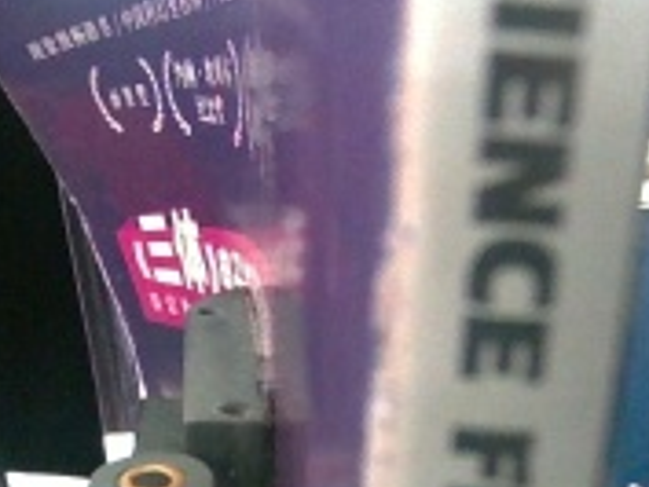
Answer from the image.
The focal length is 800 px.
Q1. Which of these is closer to the viewer: point [225, 466] or point [647, 342]?
(1) point [225, 466]
(2) point [647, 342]
A1. (1) point [225, 466]

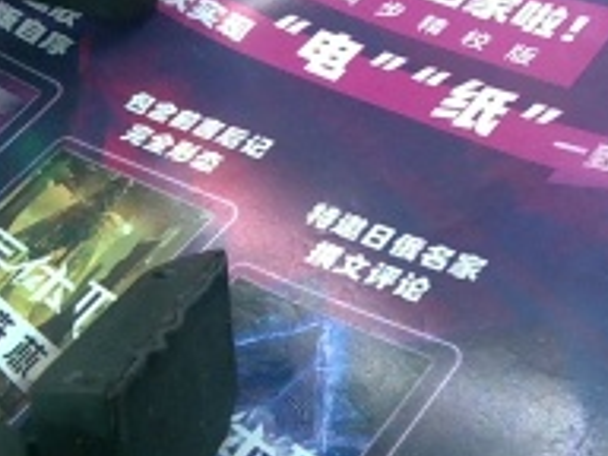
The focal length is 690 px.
Q2. Which of these is closer to the viewer: point [33, 55] or point [577, 343]?
(1) point [577, 343]
(2) point [33, 55]
A2. (1) point [577, 343]

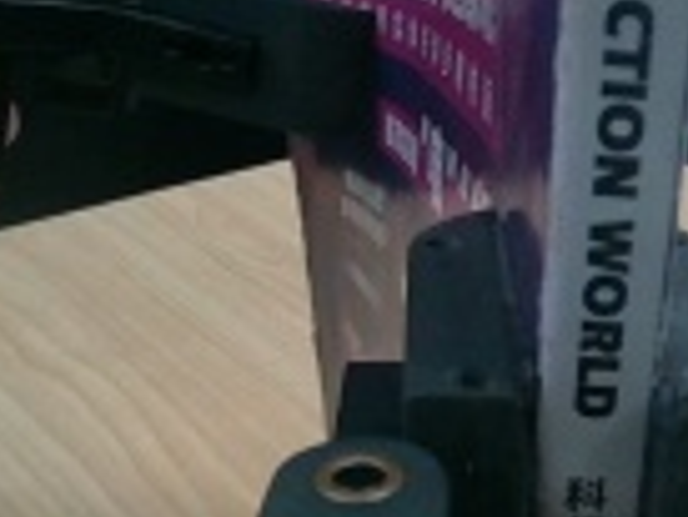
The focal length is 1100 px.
Q3. Which of these is closer to the viewer: point [479, 233] or point [635, 233]?
(1) point [479, 233]
(2) point [635, 233]
A3. (2) point [635, 233]

